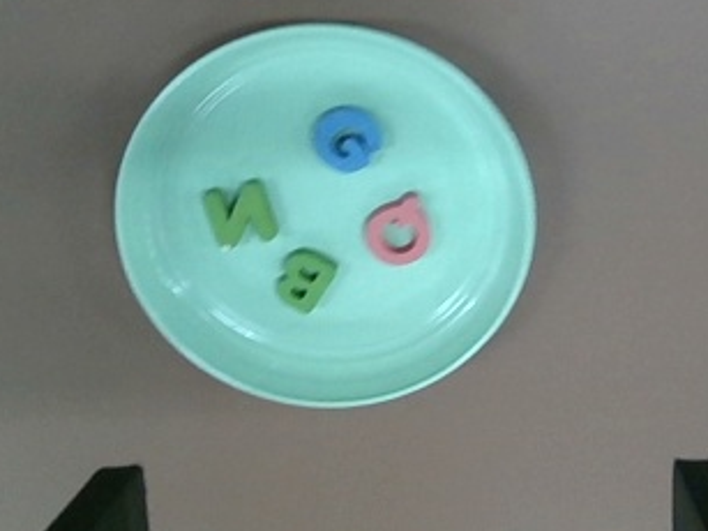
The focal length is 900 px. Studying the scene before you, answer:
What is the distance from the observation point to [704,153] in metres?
0.426

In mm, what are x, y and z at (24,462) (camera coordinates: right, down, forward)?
(-180, 107, 535)

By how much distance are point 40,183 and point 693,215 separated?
1.076 ft

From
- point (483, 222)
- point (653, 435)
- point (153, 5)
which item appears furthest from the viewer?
point (653, 435)

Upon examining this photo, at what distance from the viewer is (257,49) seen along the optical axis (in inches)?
15.91

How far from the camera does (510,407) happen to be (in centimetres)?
49.8

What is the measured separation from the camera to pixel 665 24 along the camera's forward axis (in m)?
0.400

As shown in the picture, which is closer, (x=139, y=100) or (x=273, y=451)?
(x=139, y=100)

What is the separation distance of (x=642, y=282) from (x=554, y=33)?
0.142 meters

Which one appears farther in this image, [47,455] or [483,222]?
[47,455]

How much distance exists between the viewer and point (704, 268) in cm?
45.4

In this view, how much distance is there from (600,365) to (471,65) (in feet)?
0.597

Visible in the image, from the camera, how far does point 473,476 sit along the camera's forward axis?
520mm

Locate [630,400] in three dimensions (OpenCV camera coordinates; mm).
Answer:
(154, 75, 492)

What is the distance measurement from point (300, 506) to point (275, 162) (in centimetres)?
20.9

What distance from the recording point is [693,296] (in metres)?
0.461

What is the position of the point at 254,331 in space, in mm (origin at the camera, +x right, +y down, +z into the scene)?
(-50, 33, 480)

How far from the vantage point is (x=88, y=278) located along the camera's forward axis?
481 millimetres

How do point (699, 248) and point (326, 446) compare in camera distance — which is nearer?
point (699, 248)

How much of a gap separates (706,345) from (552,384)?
0.284 ft

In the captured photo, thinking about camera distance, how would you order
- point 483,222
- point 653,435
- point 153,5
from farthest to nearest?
point 653,435 → point 483,222 → point 153,5

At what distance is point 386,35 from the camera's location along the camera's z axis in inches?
15.32

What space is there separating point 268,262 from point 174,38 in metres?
0.120
